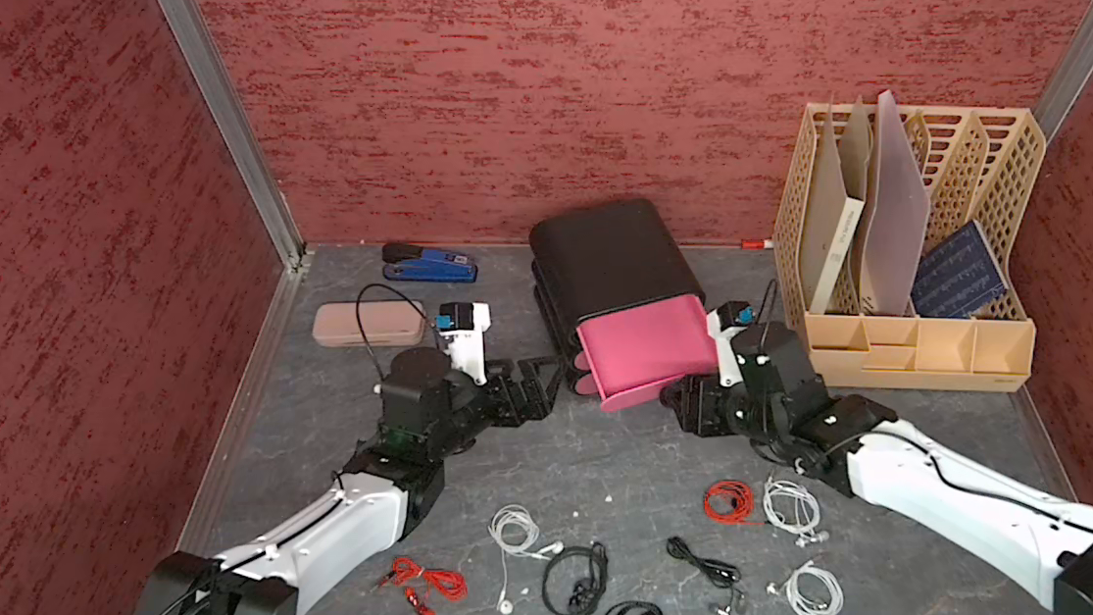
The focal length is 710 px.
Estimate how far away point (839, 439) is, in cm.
60.5
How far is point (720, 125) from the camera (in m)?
1.076
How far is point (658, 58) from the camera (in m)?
0.988
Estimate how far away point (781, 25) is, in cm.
95.4
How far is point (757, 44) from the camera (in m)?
0.972
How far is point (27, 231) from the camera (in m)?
0.695
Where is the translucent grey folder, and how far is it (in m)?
(893, 234), 1.045 m
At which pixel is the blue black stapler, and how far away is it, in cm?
(415, 262), 117.5 cm
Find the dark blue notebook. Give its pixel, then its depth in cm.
(958, 275), 103.9 cm
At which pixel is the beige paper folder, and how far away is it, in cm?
(841, 185), 88.0 cm
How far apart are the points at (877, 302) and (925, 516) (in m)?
0.666
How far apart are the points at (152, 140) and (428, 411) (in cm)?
54.3
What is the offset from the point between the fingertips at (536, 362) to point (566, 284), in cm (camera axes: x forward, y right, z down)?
10.7, 3.1, -9.9
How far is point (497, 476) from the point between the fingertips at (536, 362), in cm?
20.1
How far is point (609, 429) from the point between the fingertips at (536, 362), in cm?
20.2
